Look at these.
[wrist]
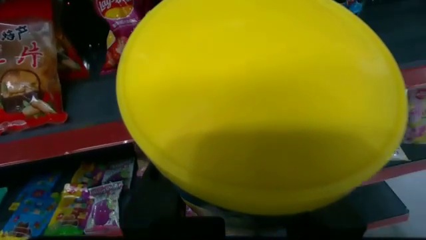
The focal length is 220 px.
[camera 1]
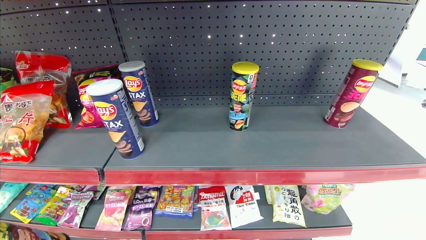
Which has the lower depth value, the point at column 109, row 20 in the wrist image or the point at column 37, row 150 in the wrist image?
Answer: the point at column 37, row 150 in the wrist image
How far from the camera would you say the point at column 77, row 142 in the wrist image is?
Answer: 349 mm
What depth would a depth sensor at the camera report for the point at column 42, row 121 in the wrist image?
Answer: 355 mm
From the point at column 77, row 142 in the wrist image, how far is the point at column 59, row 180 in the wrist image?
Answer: 554 mm
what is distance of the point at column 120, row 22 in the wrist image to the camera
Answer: 433 mm
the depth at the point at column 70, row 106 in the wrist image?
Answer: 392 mm
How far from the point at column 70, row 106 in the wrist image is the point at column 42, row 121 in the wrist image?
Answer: 52 mm
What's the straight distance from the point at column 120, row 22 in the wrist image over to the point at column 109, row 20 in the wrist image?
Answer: 24 mm
